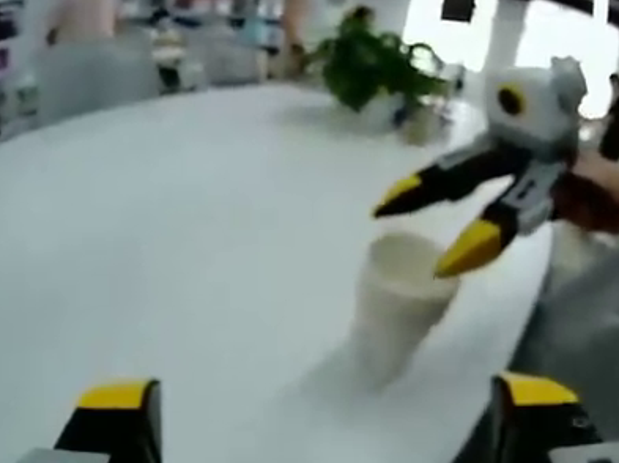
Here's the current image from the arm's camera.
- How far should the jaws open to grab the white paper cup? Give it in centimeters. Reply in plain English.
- About 5.9 cm, judging by the image.
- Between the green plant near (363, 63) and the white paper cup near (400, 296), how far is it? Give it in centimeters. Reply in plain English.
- Estimated: 70.3 cm.
